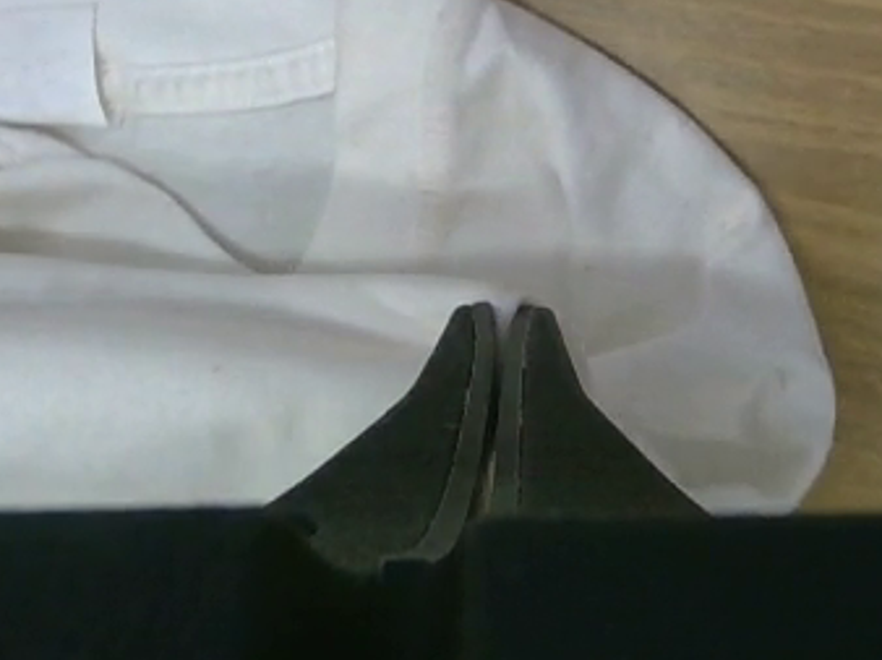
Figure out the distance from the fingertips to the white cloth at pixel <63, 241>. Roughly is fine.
It's 12 cm.
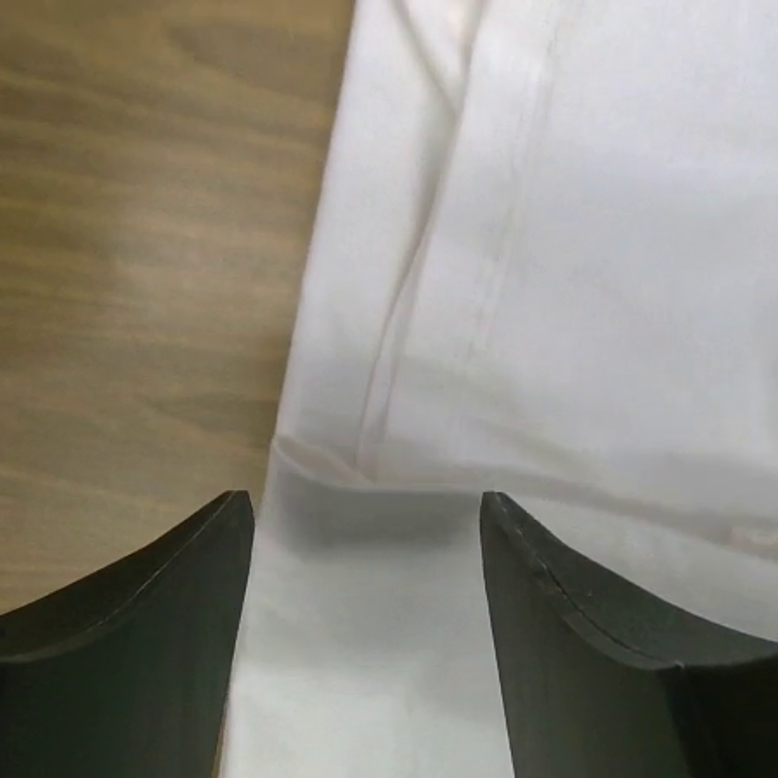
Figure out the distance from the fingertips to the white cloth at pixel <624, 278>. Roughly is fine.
It's 9 cm.
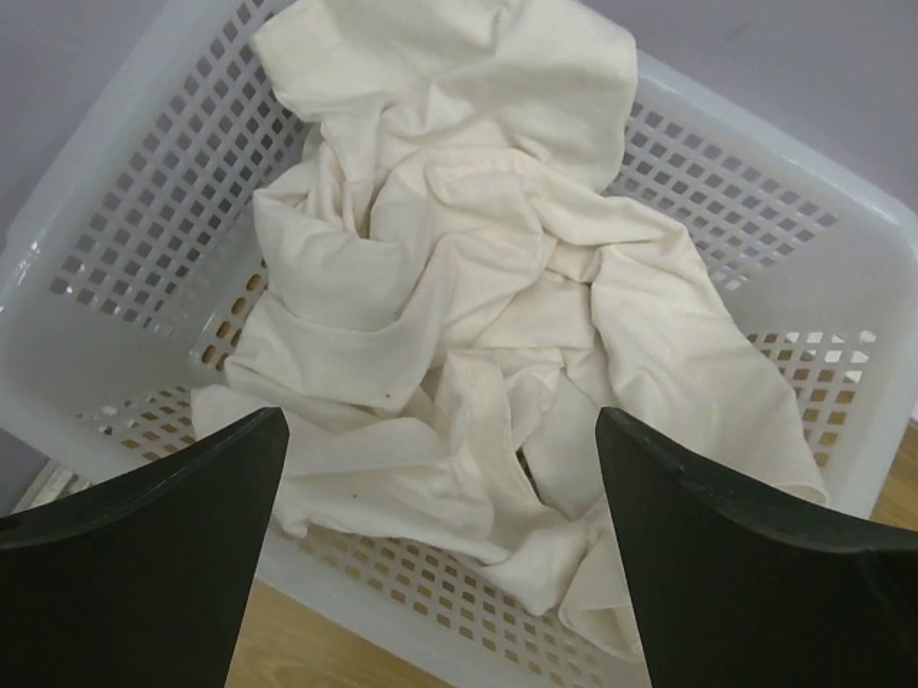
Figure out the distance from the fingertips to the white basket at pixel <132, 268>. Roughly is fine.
It's 19 cm.
